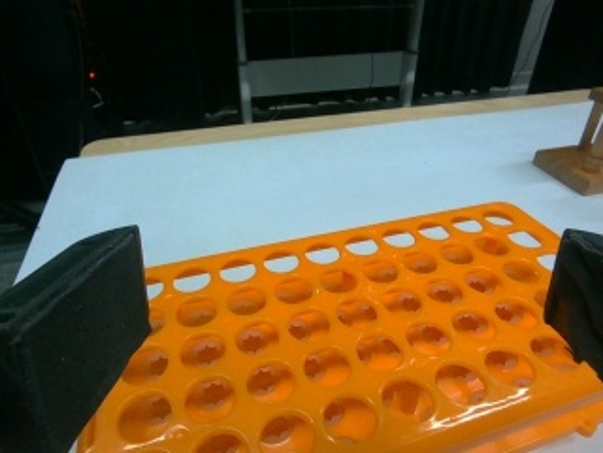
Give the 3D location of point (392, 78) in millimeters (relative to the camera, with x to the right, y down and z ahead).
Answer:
(427, -689, 1898)

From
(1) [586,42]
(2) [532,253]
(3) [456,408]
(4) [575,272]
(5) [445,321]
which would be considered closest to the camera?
(4) [575,272]

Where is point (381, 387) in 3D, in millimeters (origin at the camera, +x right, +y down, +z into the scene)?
(30, 60, 151)

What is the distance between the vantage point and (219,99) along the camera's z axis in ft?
7.071

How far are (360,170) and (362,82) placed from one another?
1.608m

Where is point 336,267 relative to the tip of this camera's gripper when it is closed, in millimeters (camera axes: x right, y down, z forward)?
(7, 13, 95)

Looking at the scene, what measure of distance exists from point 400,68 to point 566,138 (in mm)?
1555

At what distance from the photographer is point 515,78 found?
2.583 meters

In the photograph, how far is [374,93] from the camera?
2310mm

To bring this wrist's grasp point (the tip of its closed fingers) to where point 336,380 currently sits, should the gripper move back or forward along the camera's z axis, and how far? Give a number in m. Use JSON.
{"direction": "forward", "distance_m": 0.045}

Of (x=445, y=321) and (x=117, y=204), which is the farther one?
(x=117, y=204)

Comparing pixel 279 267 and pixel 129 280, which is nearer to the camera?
pixel 129 280

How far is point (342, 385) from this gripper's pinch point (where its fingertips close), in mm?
65

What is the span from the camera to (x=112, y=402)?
149 mm

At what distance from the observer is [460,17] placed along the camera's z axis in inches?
88.69

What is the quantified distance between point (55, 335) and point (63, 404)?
12 millimetres

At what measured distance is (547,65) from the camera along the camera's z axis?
4.665ft

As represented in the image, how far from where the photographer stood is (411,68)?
6.019ft

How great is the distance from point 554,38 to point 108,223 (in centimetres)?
159.4

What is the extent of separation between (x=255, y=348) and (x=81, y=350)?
0.375 ft

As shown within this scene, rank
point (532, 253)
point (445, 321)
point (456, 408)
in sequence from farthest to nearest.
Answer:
point (532, 253) → point (445, 321) → point (456, 408)

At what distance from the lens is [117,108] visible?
6.370ft

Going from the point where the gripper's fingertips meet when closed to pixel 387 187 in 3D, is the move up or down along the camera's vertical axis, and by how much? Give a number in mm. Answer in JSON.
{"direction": "up", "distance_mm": 43}

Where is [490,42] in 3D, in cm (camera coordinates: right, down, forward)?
(112.0, -108.5, 238.8)

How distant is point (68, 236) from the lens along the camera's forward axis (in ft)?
1.032

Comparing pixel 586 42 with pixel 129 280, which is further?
pixel 586 42

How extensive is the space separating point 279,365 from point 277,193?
0.726ft
